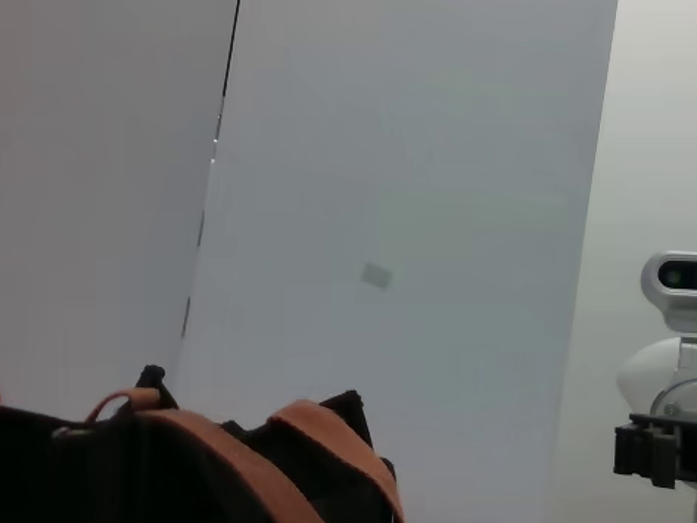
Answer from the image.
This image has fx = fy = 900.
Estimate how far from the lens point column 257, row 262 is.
Somewhere near 976 mm.

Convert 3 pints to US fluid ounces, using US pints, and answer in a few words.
48 fluid ounces

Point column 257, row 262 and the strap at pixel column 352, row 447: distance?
roughly 600 mm

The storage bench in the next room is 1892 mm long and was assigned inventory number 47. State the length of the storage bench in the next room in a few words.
1892 mm

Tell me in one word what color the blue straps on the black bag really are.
Orange

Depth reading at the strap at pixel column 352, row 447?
Estimated at 389 mm.

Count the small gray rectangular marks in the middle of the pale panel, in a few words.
One mark

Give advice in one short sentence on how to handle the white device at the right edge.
Avoid bumping it or touching its dark glossy window.

